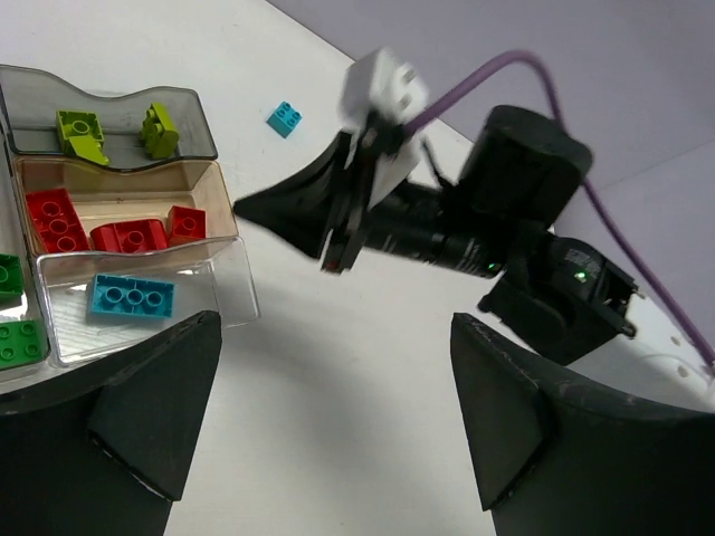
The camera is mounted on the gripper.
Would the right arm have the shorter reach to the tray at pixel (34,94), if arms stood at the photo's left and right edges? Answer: no
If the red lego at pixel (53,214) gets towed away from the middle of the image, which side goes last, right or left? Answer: right
